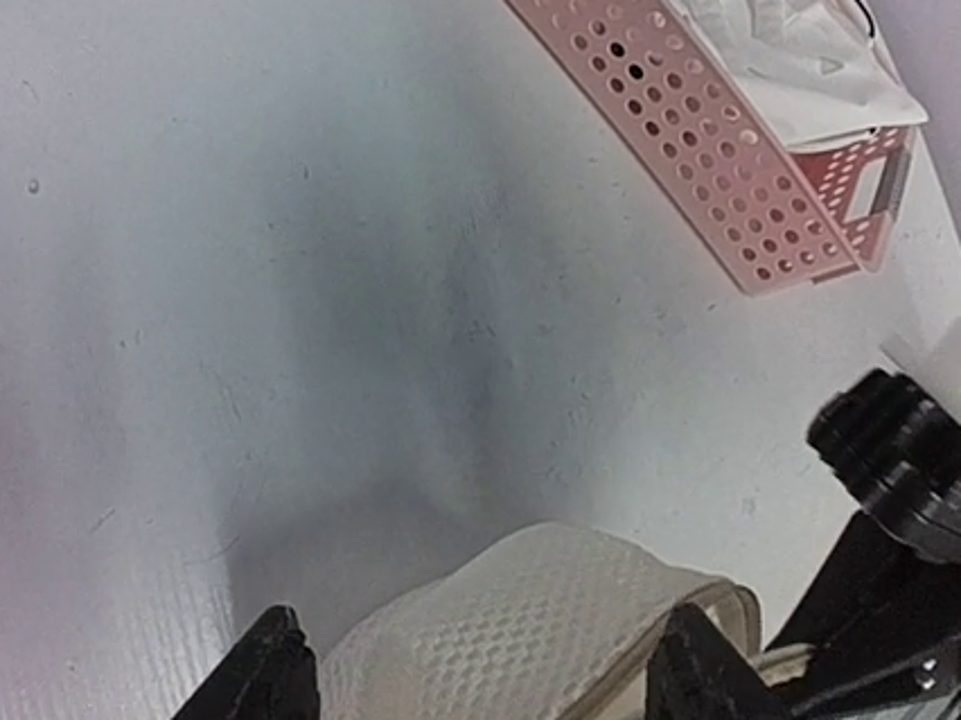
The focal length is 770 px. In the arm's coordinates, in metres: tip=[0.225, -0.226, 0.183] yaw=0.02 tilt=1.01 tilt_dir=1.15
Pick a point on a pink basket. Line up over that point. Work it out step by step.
Pink basket: pixel (786, 217)
Where the gripper would land: (189, 590)
Gap right in the image ≈ 0.259 m
Gap up in the image ≈ 0.184 m
Image right, in the arm's axes = (cos(yaw), sin(yaw)) = (cos(0.02), sin(0.02)) = (1.000, 0.020)
Image up, in the arm's axes = (-sin(yaw), cos(yaw)) = (-0.020, 1.000)
Move = gap right × image right + gap up × image up = 0.259 × (1.000, 0.020) + 0.184 × (-0.020, 1.000) = (0.255, 0.189) m
Goal = tip + move = (0.225, -0.226) + (0.255, 0.189) = (0.480, -0.037) m
Distance to move = √(0.255² + 0.189²) = 0.317 m
Lined up already (within 0.02 m)? 0.317 ≥ 0.02, so no
